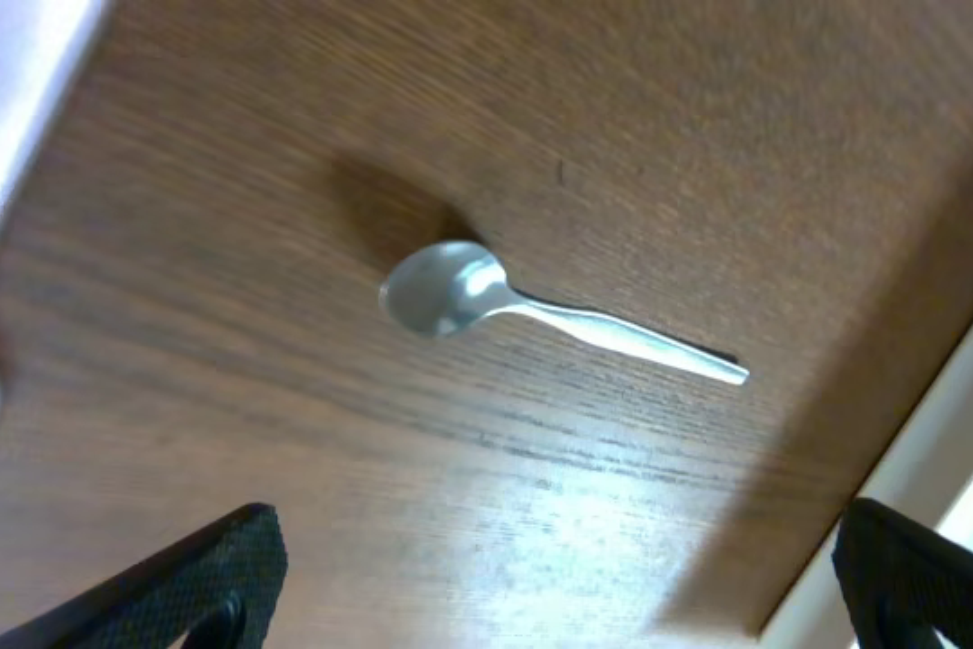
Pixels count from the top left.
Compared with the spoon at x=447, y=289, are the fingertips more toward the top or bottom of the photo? bottom
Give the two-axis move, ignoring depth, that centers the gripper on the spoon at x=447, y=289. left by 30mm, up by 12mm
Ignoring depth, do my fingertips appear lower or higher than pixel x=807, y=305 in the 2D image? lower
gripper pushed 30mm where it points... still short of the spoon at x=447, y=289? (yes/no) yes
